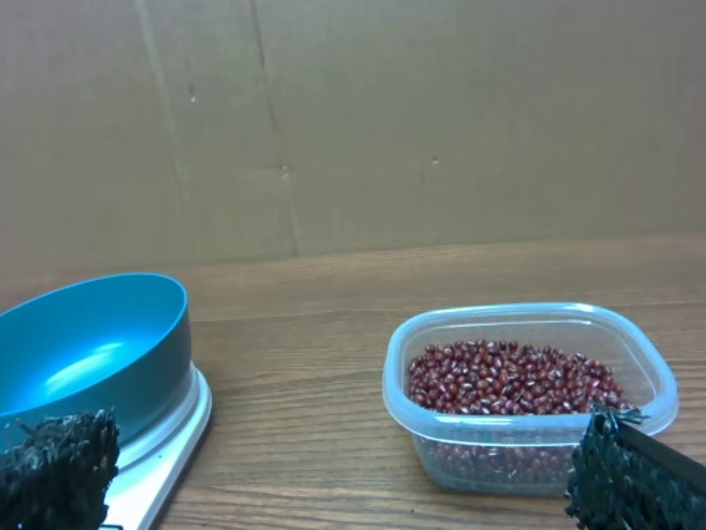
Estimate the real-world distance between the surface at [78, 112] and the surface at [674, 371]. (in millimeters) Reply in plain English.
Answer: Roughly 704 mm in a straight line.
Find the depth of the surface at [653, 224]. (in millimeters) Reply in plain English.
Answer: I'd say 582 mm.
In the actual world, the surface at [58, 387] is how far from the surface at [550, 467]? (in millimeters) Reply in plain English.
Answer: My estimate is 359 mm.
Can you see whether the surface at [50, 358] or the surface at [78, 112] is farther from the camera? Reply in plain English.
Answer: The surface at [78, 112] is farther.
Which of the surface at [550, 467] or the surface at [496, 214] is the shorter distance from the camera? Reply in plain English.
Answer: That's the surface at [550, 467].
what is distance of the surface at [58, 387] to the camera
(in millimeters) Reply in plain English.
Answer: The camera is 374 mm from the surface at [58, 387].
